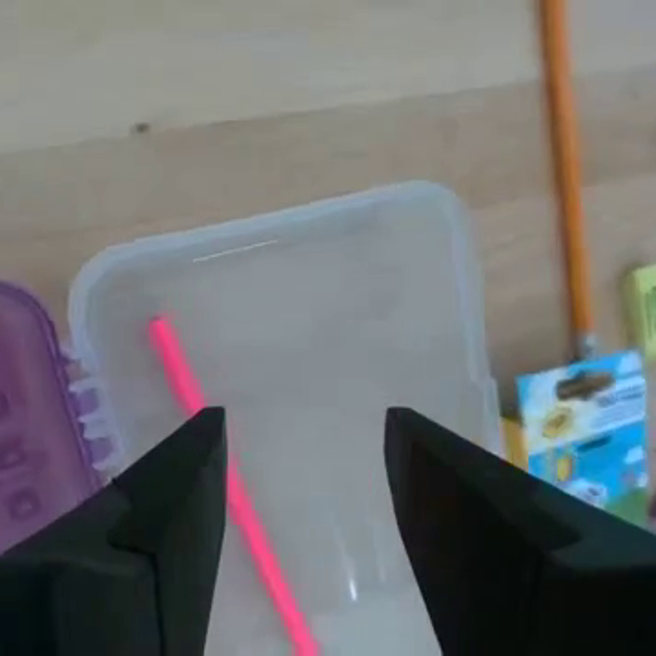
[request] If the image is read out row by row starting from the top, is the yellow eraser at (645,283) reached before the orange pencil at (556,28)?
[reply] No.
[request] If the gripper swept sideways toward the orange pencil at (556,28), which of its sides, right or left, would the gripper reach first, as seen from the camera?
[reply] Left.
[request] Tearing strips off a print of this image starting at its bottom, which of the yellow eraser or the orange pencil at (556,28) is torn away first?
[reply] The yellow eraser.
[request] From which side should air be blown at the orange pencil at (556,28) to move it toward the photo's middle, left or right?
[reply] Right.
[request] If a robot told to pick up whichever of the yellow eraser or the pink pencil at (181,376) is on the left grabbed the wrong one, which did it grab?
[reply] The yellow eraser.
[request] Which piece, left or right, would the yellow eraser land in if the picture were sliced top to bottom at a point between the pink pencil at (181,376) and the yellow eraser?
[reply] Right.
